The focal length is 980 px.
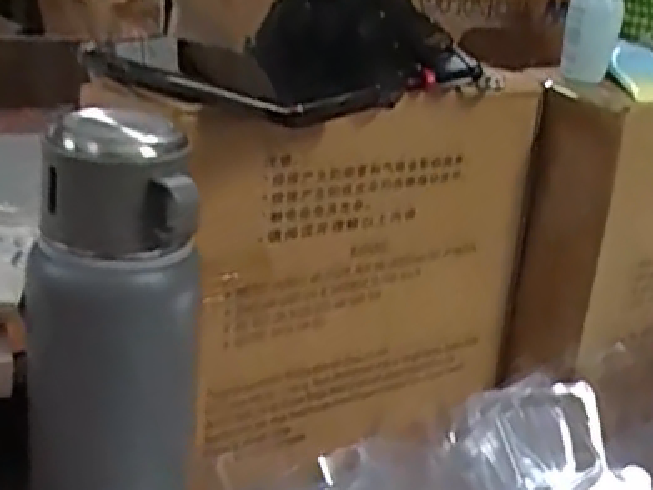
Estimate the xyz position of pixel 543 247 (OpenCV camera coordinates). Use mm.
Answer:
(165, 2, 736)

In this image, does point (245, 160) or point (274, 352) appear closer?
point (245, 160)

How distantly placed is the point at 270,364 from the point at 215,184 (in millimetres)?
134

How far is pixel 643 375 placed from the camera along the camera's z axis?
0.75 meters

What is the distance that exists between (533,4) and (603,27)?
0.21 m

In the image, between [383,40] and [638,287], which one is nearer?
[383,40]

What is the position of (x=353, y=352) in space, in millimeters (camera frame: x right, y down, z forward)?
(19, 74, 682)

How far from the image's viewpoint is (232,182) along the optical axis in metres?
0.58

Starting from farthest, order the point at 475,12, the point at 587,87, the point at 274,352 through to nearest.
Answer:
1. the point at 475,12
2. the point at 587,87
3. the point at 274,352

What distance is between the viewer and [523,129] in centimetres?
68.2

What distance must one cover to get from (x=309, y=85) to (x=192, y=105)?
70mm

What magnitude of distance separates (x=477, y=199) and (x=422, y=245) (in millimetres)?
52

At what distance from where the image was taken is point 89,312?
50.2 centimetres

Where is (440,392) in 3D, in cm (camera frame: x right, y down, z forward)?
(8.6, 11.1, 73.2)

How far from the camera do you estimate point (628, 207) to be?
2.240 ft

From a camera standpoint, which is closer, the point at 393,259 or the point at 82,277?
the point at 82,277

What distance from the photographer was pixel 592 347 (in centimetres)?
71.2

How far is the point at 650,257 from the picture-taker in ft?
2.35

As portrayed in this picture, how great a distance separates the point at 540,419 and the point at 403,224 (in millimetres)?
164

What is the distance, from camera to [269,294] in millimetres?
618

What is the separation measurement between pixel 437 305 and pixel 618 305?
0.14m

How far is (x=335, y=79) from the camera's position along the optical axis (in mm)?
598

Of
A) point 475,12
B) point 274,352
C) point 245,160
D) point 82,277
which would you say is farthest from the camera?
point 475,12
